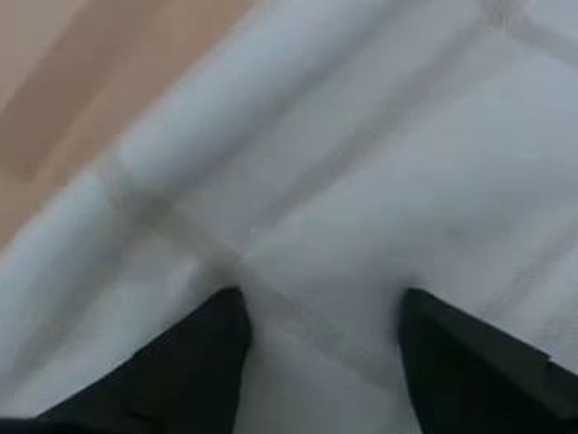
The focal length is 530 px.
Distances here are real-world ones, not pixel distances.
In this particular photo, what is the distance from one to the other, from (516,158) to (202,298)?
2.69 inches

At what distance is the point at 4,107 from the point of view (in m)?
0.108

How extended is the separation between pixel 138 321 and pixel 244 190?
3.4 centimetres

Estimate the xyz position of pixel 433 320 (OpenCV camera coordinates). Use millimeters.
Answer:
(24, 17, 89)

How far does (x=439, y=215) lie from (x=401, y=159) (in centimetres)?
1.3

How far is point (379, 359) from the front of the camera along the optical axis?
0.107 metres

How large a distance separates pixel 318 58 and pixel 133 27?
0.129 feet

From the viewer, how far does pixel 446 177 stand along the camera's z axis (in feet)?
0.351

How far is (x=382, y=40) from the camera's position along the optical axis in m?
0.108

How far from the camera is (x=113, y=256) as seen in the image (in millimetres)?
105

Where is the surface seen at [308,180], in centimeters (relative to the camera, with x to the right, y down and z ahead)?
(0.4, -0.7, 10.7)

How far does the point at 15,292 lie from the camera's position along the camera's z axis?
0.331 ft

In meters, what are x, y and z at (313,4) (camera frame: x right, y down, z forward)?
(0.005, -0.042, 0.104)

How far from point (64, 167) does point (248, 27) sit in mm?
48

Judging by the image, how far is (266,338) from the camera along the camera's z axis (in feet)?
0.347

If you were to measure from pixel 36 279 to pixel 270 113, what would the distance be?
5.7 cm

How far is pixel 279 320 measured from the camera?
10.6cm

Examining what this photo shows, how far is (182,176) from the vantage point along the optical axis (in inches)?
4.12
